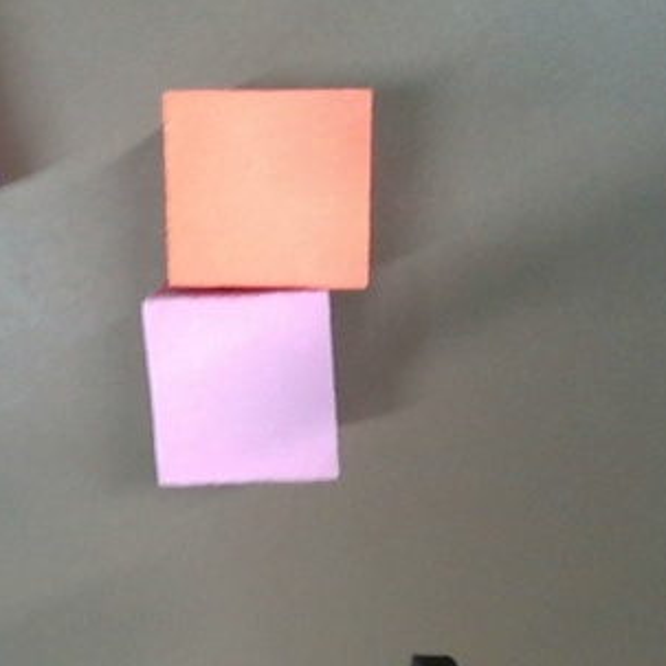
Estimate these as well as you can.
Q: Would you say the orange block at (267, 163) is wider than 1 inch?
A: Yes.
